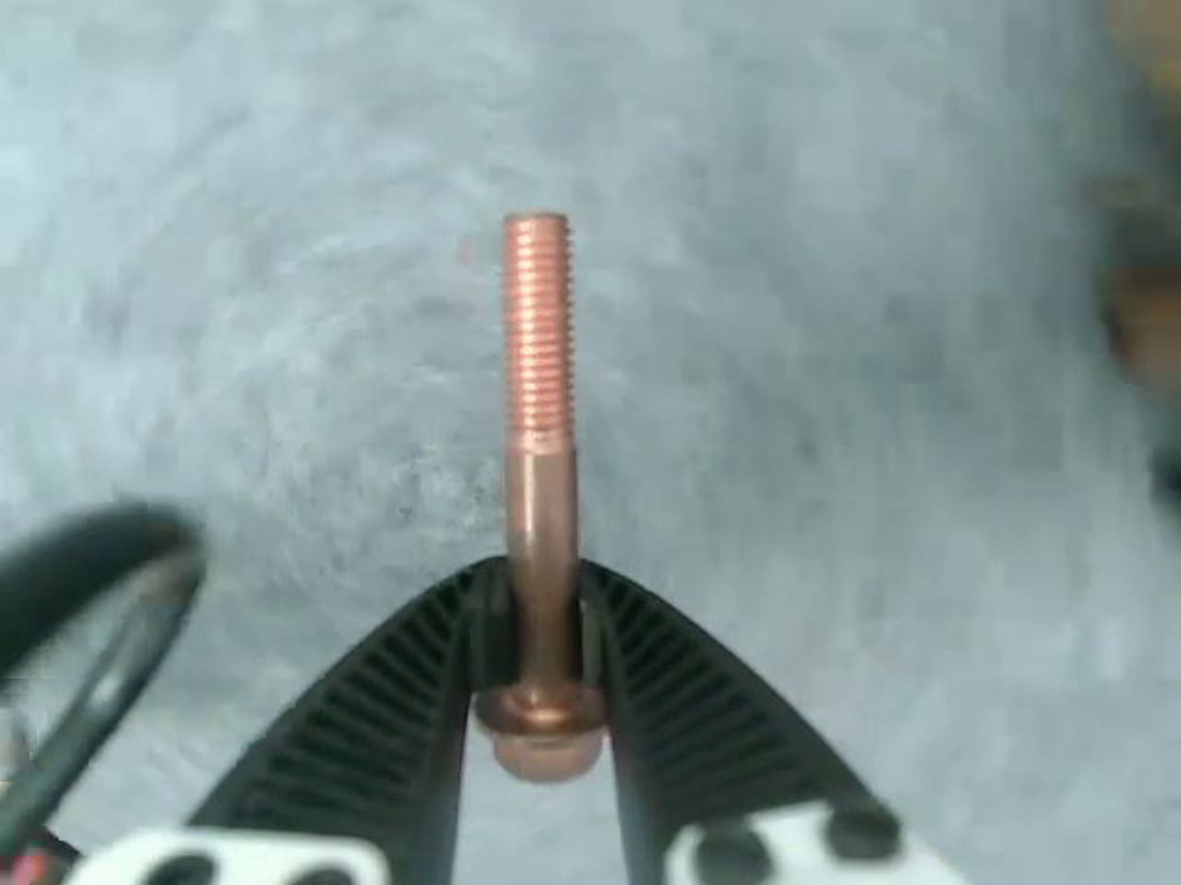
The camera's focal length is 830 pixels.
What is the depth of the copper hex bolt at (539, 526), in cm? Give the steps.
Actual span: about 8.0 cm
Endpoints: (539, 212), (539, 778)
Span in pixels = 778 - 212 = 566 px
Distance from the camera = focal length * actual span / span in pixels = 830 * 8.0 / 566 = 11.7 cm
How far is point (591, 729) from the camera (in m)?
0.115
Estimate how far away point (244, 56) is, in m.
0.156
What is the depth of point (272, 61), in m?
0.157
